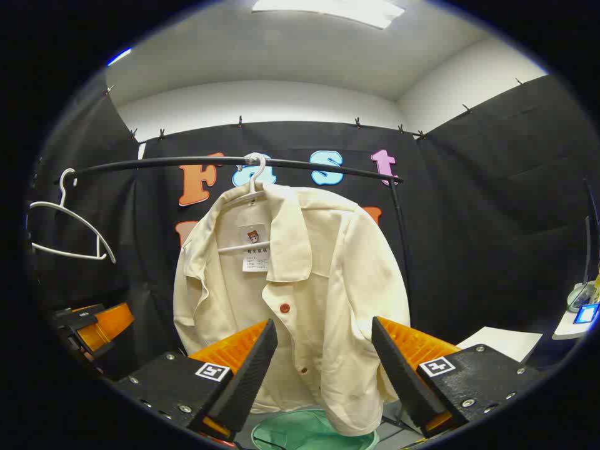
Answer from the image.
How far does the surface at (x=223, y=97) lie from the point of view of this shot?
I'd estimate 147.6cm.

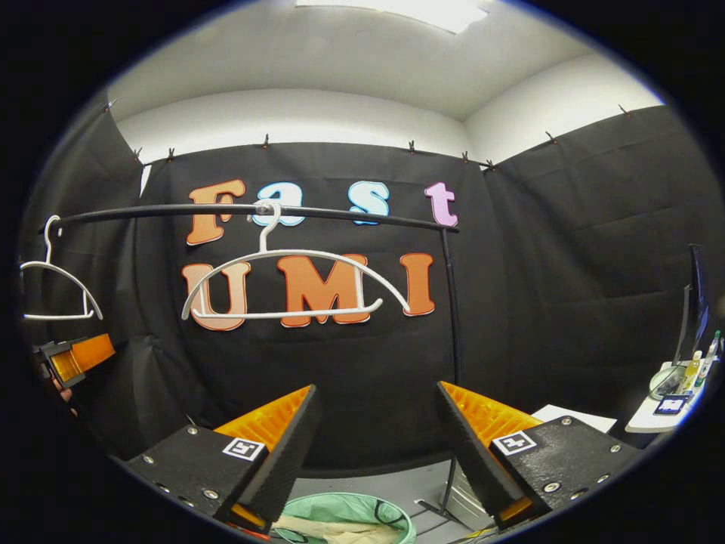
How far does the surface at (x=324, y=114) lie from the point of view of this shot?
I'd estimate 163.0cm.

